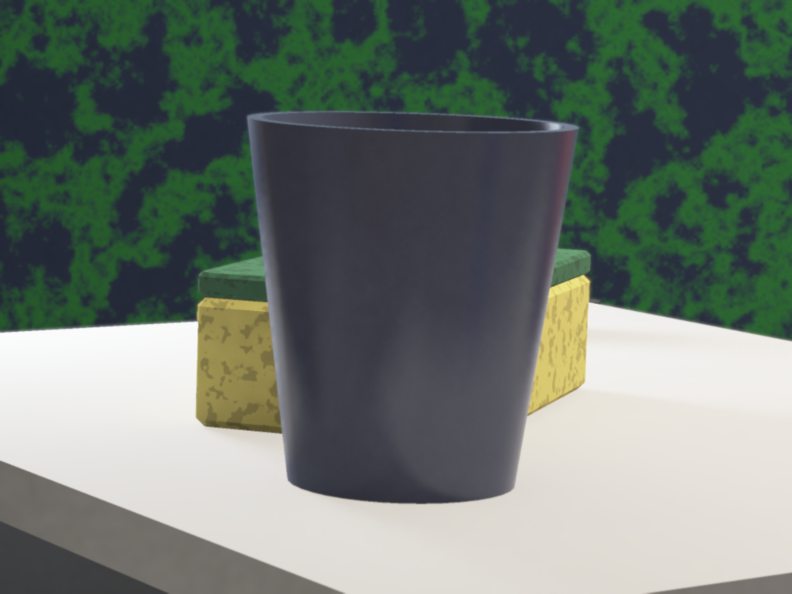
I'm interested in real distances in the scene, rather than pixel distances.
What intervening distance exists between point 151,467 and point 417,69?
3852 millimetres

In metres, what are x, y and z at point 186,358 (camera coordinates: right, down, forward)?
(-0.058, 0.017, 0.708)

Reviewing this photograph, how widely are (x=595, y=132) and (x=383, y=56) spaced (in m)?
0.391

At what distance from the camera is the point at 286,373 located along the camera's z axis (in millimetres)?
530

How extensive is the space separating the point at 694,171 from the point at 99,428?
12.240 feet

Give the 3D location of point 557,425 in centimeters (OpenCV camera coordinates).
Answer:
(3.9, 3.1, 62.1)

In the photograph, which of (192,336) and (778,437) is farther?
(192,336)

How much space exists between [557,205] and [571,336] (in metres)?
0.137

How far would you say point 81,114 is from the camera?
14.912ft

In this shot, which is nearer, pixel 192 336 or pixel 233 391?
pixel 233 391

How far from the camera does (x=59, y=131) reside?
4559mm

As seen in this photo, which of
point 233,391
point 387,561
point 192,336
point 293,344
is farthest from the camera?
point 192,336

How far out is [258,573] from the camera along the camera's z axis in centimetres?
46.8

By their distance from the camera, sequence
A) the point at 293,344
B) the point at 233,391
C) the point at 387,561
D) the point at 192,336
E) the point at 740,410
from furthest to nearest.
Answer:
the point at 192,336
the point at 740,410
the point at 233,391
the point at 293,344
the point at 387,561

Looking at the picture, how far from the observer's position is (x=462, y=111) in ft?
14.325

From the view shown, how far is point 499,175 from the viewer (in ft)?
1.668

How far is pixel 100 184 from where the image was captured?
14.929 ft

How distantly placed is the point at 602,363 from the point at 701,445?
4.97 inches

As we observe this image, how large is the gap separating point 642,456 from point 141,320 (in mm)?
4009

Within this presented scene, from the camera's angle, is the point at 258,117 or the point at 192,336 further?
the point at 192,336

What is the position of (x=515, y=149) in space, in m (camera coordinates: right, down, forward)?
(0.024, -0.029, 0.509)

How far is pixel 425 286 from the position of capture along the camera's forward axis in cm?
51.0

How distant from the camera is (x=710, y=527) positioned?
50.8 centimetres
